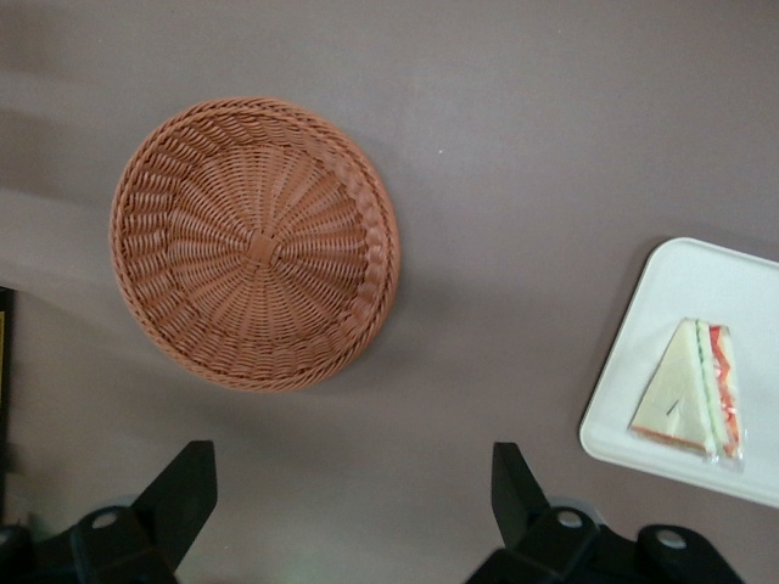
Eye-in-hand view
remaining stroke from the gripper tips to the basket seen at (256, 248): 35.6 cm
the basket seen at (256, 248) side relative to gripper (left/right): left
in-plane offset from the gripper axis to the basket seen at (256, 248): left: 13.2 cm, up: 4.7 cm
